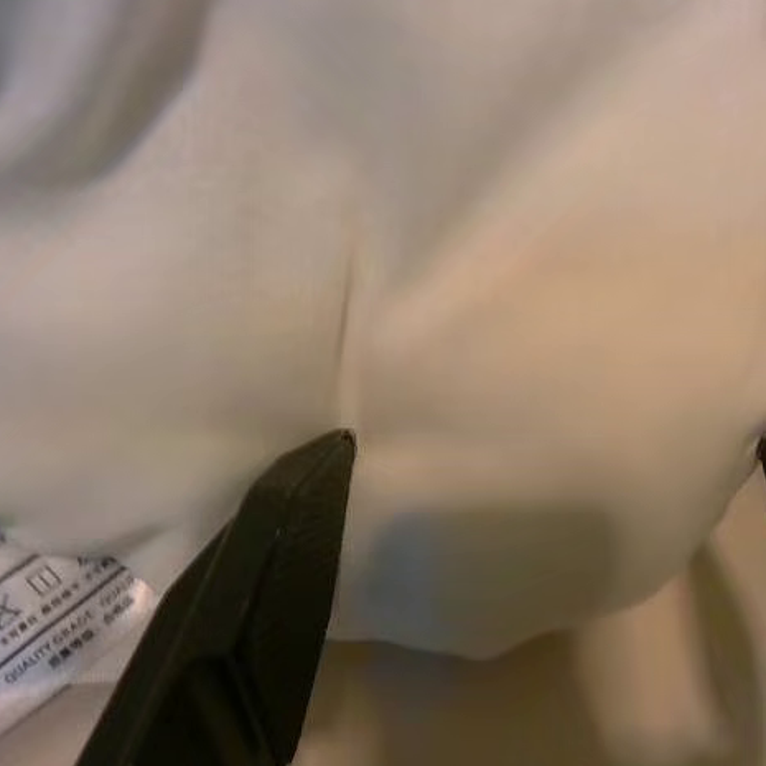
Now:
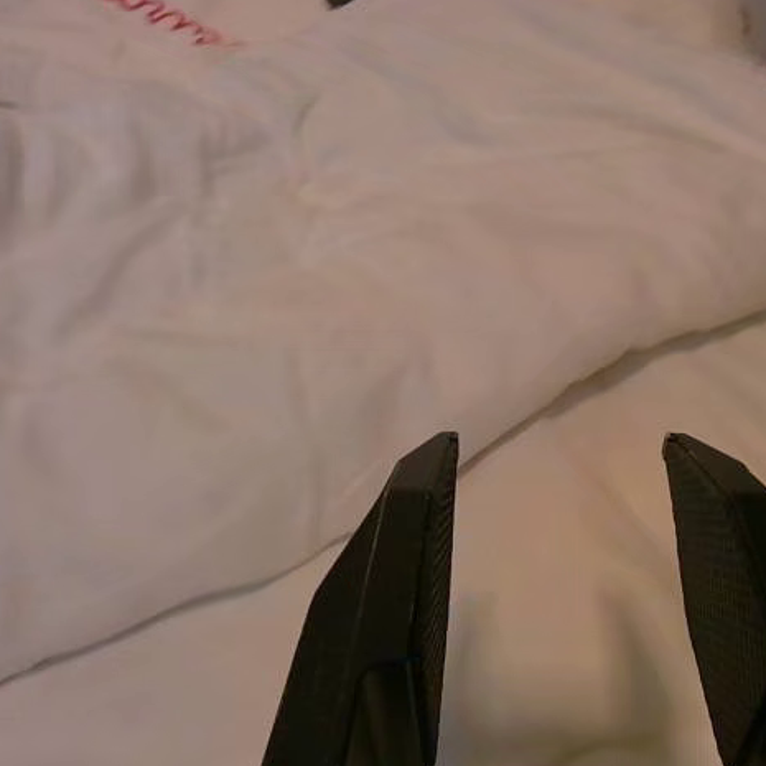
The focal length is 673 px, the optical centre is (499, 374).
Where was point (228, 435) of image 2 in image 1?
out of view
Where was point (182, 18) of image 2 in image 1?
out of view
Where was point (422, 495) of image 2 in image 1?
on the gripper
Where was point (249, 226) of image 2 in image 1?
out of view
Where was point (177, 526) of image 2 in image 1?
out of view
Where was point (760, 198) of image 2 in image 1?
out of view
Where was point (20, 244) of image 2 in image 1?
out of view
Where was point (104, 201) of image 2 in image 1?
out of view
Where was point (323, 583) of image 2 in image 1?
on the gripper
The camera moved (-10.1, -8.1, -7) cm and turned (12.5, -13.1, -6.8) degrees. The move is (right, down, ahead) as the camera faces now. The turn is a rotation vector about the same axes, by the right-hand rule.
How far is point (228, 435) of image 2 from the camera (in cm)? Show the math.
Same point in image 1: out of view, so can't triangulate
Depth ≈ 22.1 cm
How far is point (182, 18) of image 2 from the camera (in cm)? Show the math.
Same point in image 1: out of view, so can't triangulate
Depth ≈ 50.8 cm
